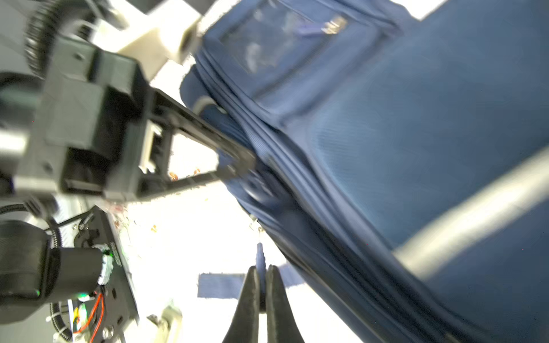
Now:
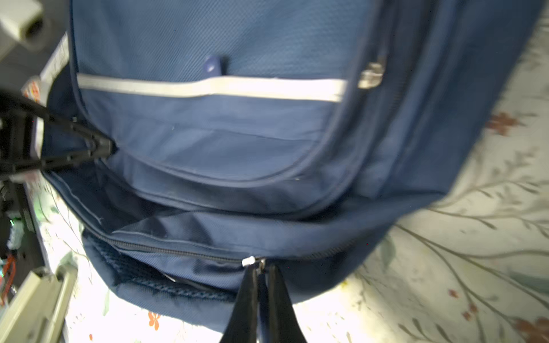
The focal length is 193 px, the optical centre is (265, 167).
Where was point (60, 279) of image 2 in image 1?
[168, 328]
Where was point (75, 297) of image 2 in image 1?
out of view
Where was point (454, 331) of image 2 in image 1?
out of view
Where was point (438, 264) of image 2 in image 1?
out of view
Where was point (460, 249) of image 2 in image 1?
out of view
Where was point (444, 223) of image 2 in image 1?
out of view
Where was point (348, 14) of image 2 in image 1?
out of view
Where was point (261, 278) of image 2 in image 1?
moved
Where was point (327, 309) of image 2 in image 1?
out of view
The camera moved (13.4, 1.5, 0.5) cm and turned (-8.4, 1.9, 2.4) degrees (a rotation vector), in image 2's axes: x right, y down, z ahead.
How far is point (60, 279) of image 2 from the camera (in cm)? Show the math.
Same point in image 1: (168, 328)
Lens distortion: small, but non-square pixels can throw off triangulation
Depth by eye ~ 22.9 cm
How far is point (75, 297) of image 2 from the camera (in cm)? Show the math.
Same point in image 1: out of view, so can't triangulate
Depth by eye ~ 23.0 cm
